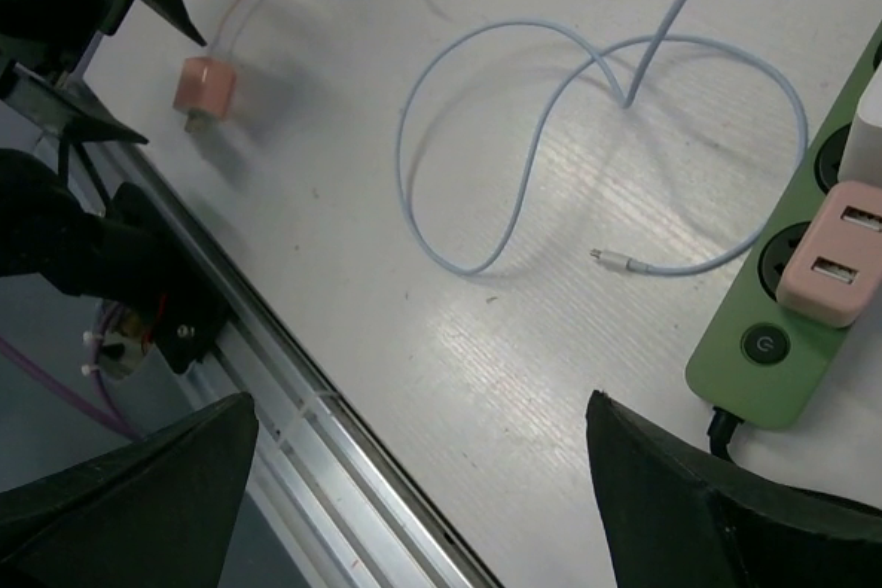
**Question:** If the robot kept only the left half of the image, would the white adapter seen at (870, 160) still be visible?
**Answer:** No

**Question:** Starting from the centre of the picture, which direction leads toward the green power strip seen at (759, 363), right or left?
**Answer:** Right

